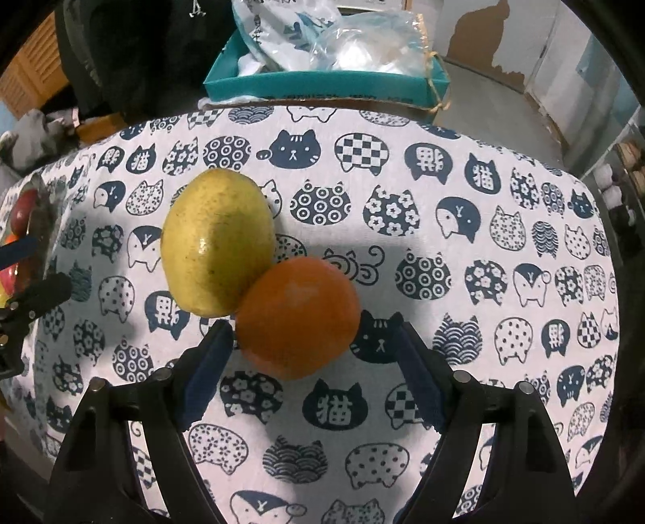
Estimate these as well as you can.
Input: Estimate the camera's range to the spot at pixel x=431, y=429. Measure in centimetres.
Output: About 12.0 centimetres.
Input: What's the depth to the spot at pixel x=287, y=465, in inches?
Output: About 4.6 inches.
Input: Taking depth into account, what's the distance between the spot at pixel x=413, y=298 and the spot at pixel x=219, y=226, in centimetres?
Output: About 12.3 centimetres.
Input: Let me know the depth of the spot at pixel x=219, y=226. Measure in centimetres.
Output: About 10.7 centimetres.
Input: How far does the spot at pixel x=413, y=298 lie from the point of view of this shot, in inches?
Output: About 6.0 inches.
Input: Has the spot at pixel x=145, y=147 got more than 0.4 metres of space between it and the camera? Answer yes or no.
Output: No.
